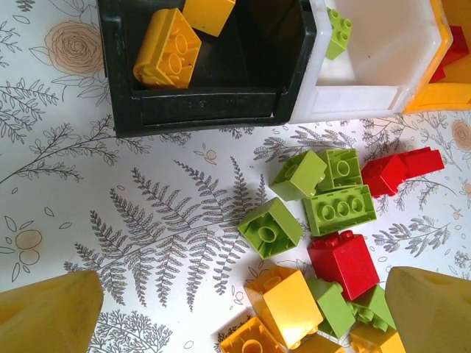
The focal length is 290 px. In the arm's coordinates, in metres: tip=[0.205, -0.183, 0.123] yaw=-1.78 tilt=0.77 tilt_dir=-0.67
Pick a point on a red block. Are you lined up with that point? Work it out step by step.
Red block: pixel (341, 257)
Going straight down, the gripper lands at: (177, 262)
Gap right in the picture ≈ 0.111 m
Gap up in the picture ≈ 0.001 m
Picture right, in the arm's axes = (cos(yaw), sin(yaw)) = (cos(-1.78), sin(-1.78)) = (-0.208, -0.978)
Picture up, in the arm's axes = (-sin(yaw), cos(yaw)) = (0.978, -0.208)
Move = gap right × picture right + gap up × picture up = 0.111 × (-0.208, -0.978) + 0.001 × (0.978, -0.208) = (-0.022, -0.109) m
Goal = tip + move = (0.205, -0.183) + (-0.022, -0.109) = (0.183, -0.292) m
Distance to move = √((-0.022)² + (-0.109)²) = 0.111 m
Lined up (within 0.02 m)? 0.111 ≥ 0.02, so no
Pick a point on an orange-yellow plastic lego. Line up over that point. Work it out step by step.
Orange-yellow plastic lego: pixel (171, 47)
Going straight down, the gripper lands at: (177, 262)
Gap right in the picture ≈ -0.015 m
Gap up in the picture ≈ 0.139 m
Picture right, in the arm's axes = (cos(yaw), sin(yaw)) = (cos(-1.78), sin(-1.78)) = (-0.208, -0.978)
Picture up, in the arm's axes = (-sin(yaw), cos(yaw)) = (0.978, -0.208)
Move = gap right × picture right + gap up × picture up = -0.015 × (-0.208, -0.978) + 0.139 × (0.978, -0.208) = (0.139, -0.014) m
Goal = tip + move = (0.205, -0.183) + (0.139, -0.014) = (0.344, -0.197) m
Distance to move = √(0.139² + (-0.014)²) = 0.140 m
Lined up already (within 0.02 m)? 0.140 ≥ 0.02, so no
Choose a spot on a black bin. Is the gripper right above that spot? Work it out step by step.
Black bin: pixel (249, 69)
Going straight down, the gripper lands at: (177, 262)
Gap right in the picture ≈ 0.051 m
Gap up in the picture ≈ 0.151 m
Picture right, in the arm's axes = (cos(yaw), sin(yaw)) = (cos(-1.78), sin(-1.78)) = (-0.208, -0.978)
Picture up, in the arm's axes = (-sin(yaw), cos(yaw)) = (0.978, -0.208)
Move = gap right × picture right + gap up × picture up = 0.051 × (-0.208, -0.978) + 0.151 × (0.978, -0.208) = (0.137, -0.081) m
Goal = tip + move = (0.205, -0.183) + (0.137, -0.081) = (0.342, -0.264) m
Distance to move = √(0.137² + (-0.081)²) = 0.159 m
Lined up (within 0.02 m)? 0.159 ≥ 0.02, so no
